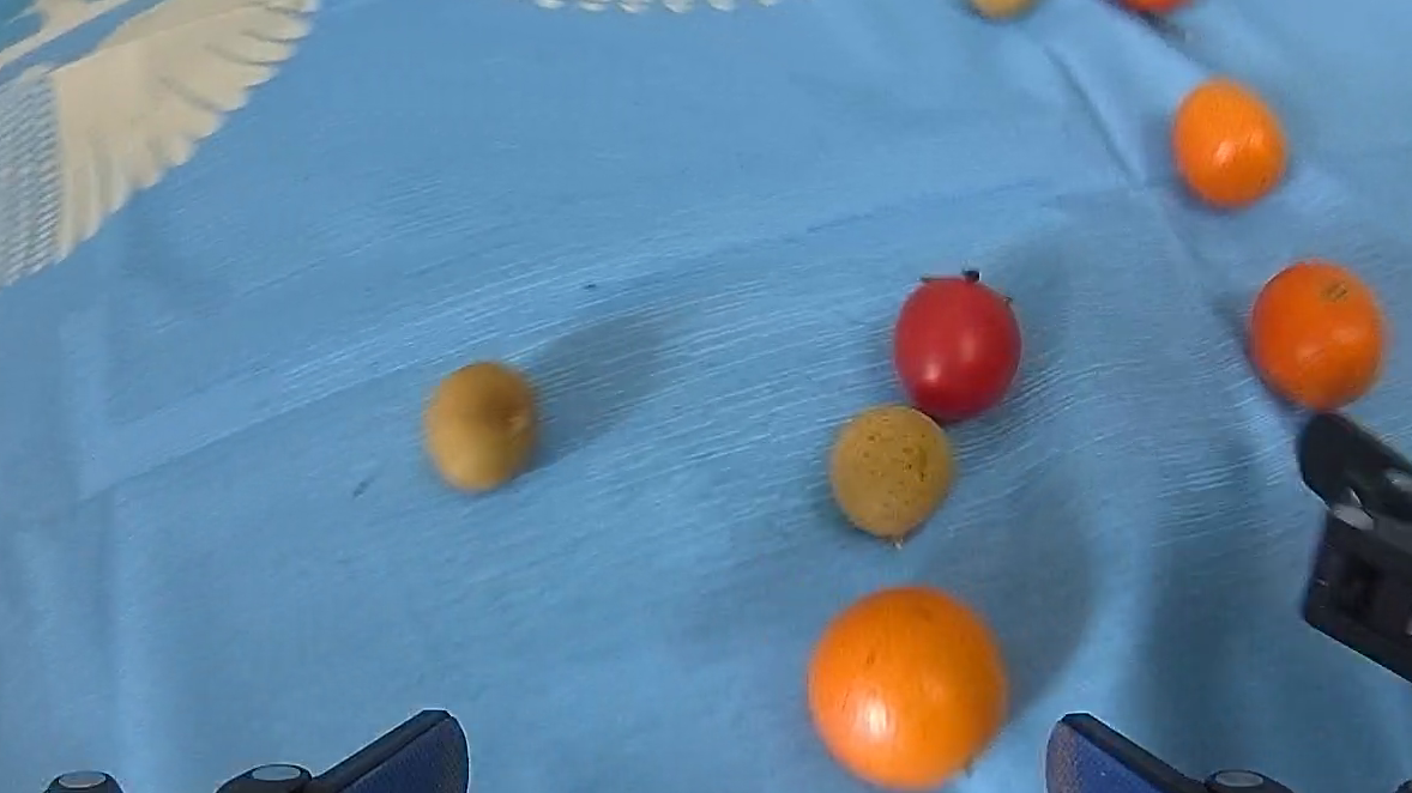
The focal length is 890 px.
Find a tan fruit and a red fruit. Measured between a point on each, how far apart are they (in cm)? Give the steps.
Tan fruit: at (477, 422), depth: about 18.3 cm
Red fruit: at (957, 334), depth: about 18.7 cm
Offset across the image: about 10.4 cm
Depth offset = 18.7 - 18.3 = 0.4 cm
Distance = sqrt(offset across the image^2 + depth offset^2) = sqrt(10.4^2 + 0.4^2) = 10.4 cm
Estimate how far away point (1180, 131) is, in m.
0.220
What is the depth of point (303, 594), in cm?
18.7
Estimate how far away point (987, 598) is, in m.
0.180
